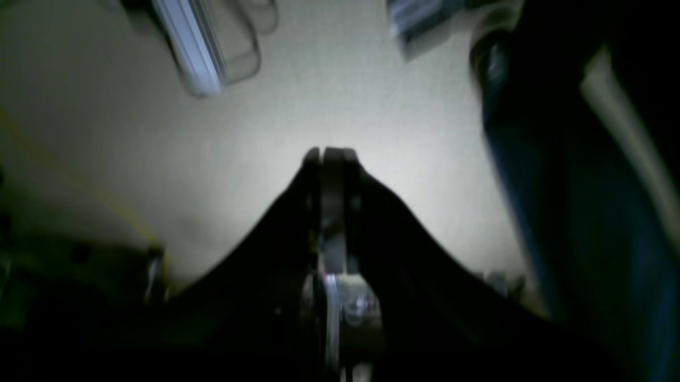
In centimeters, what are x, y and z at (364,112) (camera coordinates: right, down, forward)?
(6.0, -20.5, 75.4)

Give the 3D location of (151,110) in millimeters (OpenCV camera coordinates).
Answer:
(-509, -217, 776)

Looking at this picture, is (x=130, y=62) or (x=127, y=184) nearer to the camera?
(x=130, y=62)

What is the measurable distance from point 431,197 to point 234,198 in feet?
2.207

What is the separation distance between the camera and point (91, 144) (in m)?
0.859

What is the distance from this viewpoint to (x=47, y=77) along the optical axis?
71.7 centimetres

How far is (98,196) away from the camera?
1.022m

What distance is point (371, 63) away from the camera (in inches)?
26.17

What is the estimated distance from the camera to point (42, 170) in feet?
3.082

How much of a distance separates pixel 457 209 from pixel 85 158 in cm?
121.8

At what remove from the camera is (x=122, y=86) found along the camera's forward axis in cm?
73.2

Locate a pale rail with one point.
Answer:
(186, 47)

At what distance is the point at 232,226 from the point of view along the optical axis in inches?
44.22

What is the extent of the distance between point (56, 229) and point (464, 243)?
5.401ft

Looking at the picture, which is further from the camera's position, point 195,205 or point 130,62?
point 195,205

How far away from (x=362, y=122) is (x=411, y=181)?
27.0 cm

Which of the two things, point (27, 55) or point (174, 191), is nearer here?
point (27, 55)

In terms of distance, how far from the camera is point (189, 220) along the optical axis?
1101 millimetres
